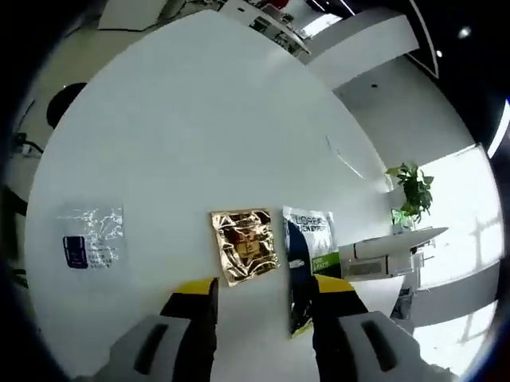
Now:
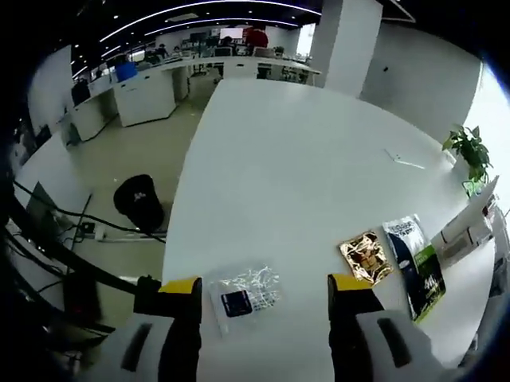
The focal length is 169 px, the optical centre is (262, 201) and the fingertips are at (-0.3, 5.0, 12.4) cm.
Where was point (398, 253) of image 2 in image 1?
[293, 249]
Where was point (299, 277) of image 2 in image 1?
[147, 238]
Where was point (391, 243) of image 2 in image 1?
[287, 235]
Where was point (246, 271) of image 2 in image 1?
[89, 212]
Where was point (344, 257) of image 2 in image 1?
[214, 230]
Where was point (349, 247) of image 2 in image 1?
[226, 221]
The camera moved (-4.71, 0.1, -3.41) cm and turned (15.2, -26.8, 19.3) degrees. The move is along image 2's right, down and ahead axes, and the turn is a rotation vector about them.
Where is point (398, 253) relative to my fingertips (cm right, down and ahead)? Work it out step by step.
Same point in image 1: (293, 249)
Lens distortion: too large to triangulate
Depth by eye ≈ 15.4 cm
Right of the camera ≈ 17.2 cm
Down from the camera ≈ 6.6 cm
Offset = (right, down, depth) - fingertips = (17.2, 6.6, 15.4) - (-0.3, 5.0, 12.4) = (17.5, 1.6, 3.0) cm
Would closing now pinch that exact spot? no
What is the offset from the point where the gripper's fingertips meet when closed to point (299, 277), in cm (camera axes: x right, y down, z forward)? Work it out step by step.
Same point in image 1: (147, 238)
Lens distortion: too large to triangulate
Depth by eye ≈ 13.6 cm
Right of the camera ≈ 3.2 cm
Down from the camera ≈ 6.7 cm
Offset = (right, down, depth) - fingertips = (3.2, 6.7, 13.6) - (-0.3, 5.0, 12.4) = (3.5, 1.7, 1.2) cm
Would closing now pinch that exact spot? maybe
